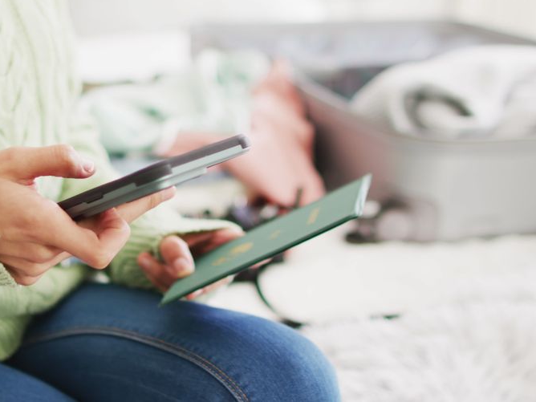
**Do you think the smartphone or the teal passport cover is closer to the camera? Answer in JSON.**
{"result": "smartphone"}

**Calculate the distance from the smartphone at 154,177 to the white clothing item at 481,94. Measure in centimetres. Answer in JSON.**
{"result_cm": 65.7}

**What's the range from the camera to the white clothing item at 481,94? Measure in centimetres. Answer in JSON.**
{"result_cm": 107.9}

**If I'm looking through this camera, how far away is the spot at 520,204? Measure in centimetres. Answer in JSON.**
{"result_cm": 104.2}

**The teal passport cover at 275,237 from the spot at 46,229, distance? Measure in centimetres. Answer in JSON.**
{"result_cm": 15.7}

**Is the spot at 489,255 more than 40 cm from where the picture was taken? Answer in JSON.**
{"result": true}

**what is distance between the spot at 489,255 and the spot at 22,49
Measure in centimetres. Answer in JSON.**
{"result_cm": 56.3}

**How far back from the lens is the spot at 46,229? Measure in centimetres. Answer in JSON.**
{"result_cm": 50.9}

